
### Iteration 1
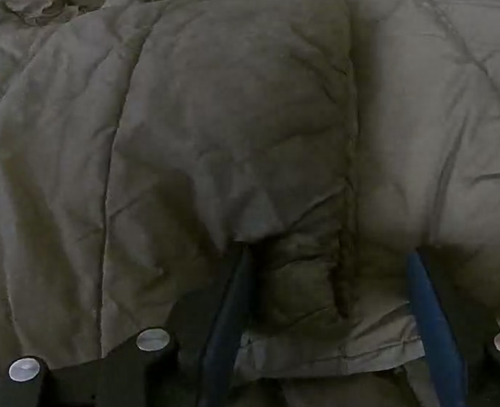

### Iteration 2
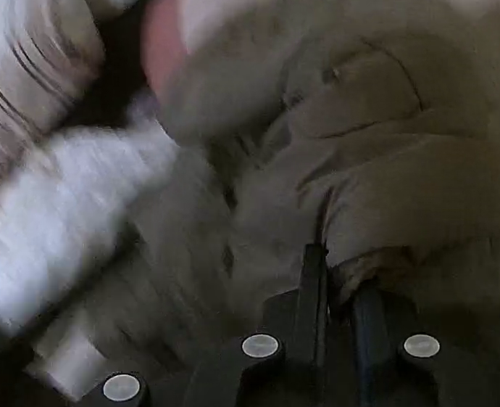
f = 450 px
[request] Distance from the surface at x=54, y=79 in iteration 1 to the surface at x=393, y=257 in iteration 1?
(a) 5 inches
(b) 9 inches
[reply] a
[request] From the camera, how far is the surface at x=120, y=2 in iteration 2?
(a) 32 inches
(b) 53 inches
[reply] a
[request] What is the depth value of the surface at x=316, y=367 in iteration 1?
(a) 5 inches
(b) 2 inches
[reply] a
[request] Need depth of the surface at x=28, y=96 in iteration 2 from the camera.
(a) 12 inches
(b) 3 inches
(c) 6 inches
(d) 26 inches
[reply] d
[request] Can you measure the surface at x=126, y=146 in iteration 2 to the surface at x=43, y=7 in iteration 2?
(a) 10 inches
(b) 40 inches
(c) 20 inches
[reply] a
